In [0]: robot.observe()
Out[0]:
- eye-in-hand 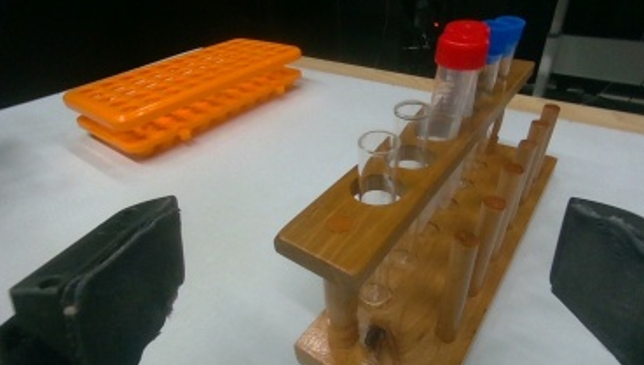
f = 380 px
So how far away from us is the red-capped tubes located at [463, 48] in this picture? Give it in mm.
Approx. 154 millimeters

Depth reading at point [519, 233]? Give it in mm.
Approx. 226 millimeters

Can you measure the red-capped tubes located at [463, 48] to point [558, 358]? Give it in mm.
Approx. 149 millimeters

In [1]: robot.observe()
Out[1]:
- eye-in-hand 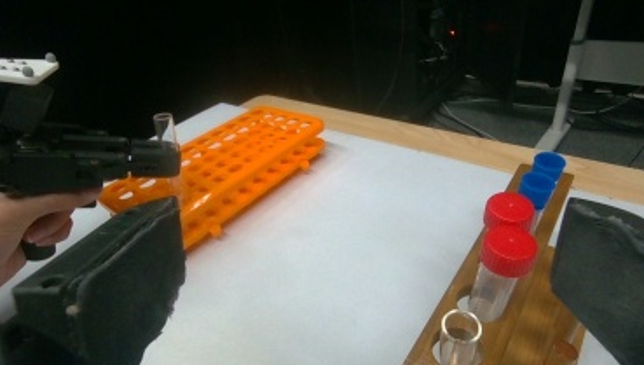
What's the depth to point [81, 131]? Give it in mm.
Approx. 325 millimeters

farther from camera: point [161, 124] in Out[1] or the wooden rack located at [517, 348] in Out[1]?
Point [161, 124] in Out[1]

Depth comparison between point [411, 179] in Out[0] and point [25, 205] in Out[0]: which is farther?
Point [25, 205] in Out[0]

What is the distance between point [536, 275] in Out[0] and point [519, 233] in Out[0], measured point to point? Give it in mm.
Approx. 26 millimeters

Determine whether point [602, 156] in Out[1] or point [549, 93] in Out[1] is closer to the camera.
Point [602, 156] in Out[1]

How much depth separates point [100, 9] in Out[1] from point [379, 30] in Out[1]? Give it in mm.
Approx. 559 millimeters

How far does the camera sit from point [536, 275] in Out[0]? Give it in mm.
Approx. 218 millimeters

